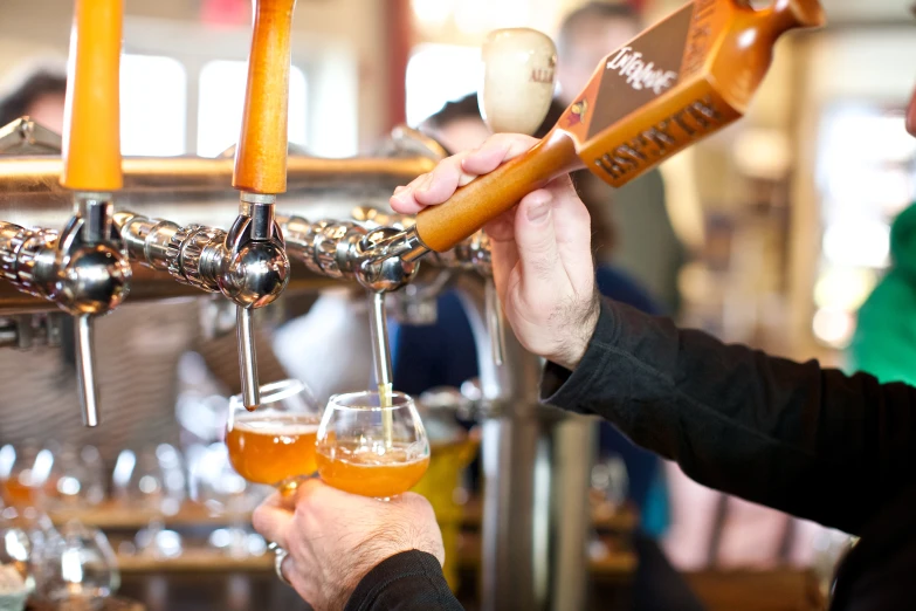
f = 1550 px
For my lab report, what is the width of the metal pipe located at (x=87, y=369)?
Around 1.0 centimetres
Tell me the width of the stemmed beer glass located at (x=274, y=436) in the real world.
Around 7.9 centimetres
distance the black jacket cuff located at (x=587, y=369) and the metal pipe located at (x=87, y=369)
Around 40.0 centimetres
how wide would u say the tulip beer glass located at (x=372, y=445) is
Around 7.4 centimetres
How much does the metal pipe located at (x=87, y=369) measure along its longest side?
Around 6.2 centimetres
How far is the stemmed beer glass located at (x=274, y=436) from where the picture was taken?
Around 114.2 centimetres
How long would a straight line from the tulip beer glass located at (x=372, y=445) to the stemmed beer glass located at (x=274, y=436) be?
Around 9.7 centimetres
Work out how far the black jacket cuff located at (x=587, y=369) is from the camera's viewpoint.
Around 113.1 centimetres
